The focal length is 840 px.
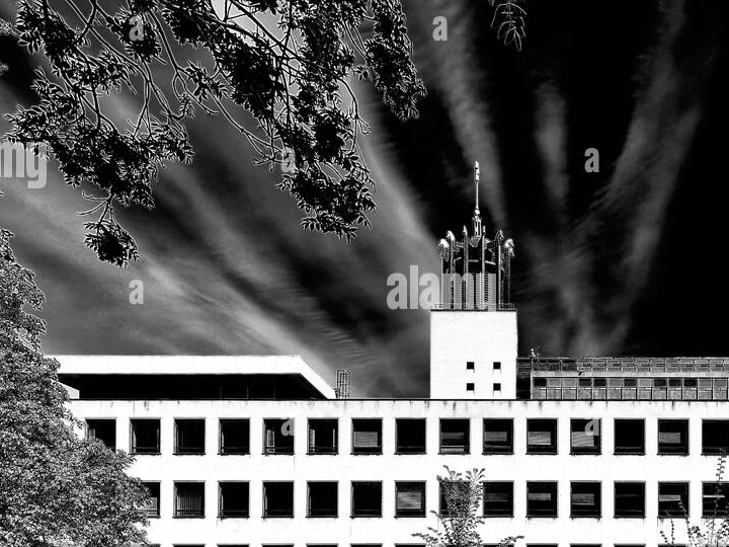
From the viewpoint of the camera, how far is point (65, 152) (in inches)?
287

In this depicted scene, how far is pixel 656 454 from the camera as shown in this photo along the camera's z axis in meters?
43.3

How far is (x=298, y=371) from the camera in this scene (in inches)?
2021

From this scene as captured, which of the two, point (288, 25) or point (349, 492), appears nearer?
point (288, 25)

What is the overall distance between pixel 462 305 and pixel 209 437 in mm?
16994

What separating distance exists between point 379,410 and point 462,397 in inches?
287

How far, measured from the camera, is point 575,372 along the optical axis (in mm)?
64757

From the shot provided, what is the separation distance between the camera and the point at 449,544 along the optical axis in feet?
100

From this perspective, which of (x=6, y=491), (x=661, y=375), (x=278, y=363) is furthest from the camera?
(x=661, y=375)

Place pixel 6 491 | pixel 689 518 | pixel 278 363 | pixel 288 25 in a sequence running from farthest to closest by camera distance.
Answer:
pixel 278 363
pixel 689 518
pixel 6 491
pixel 288 25

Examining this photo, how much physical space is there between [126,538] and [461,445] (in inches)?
786

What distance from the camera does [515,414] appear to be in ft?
144

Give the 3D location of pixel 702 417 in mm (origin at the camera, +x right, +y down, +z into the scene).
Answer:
(18280, 7781, 43578)

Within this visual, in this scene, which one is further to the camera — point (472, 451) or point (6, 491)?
point (472, 451)

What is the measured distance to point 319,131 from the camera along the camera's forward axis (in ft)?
23.4

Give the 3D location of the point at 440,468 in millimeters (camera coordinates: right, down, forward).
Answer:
(4082, 10383, 43871)

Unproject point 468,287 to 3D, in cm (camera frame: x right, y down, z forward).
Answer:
(609, 82, 4871)

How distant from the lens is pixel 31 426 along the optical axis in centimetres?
2142

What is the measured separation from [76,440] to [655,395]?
41594 mm

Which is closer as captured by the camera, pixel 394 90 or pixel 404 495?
pixel 394 90

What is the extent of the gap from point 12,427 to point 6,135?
15169 millimetres

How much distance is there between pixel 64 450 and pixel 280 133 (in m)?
18.2

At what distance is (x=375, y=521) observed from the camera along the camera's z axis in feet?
143
